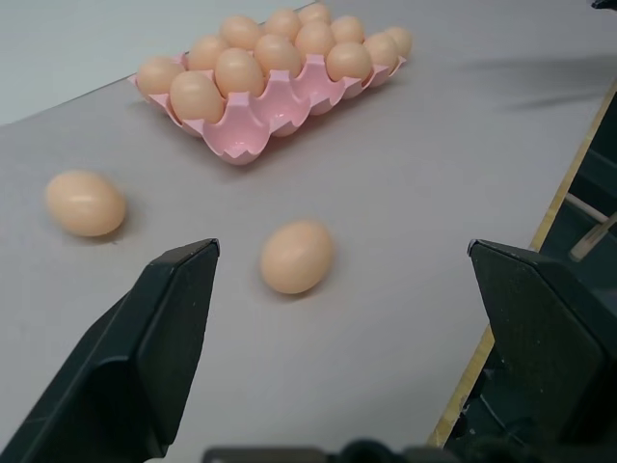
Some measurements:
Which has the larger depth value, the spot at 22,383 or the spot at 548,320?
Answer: spot at 22,383
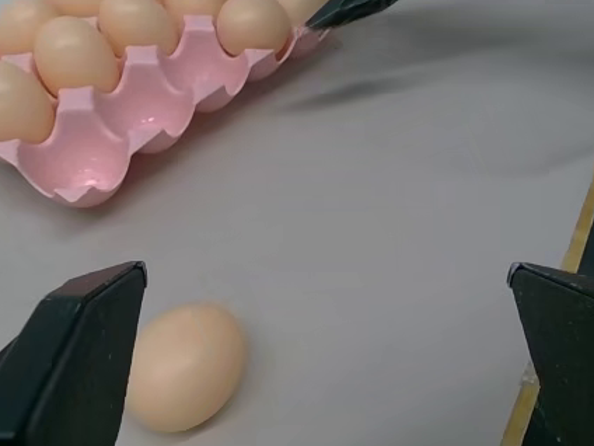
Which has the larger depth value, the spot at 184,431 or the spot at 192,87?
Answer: spot at 192,87
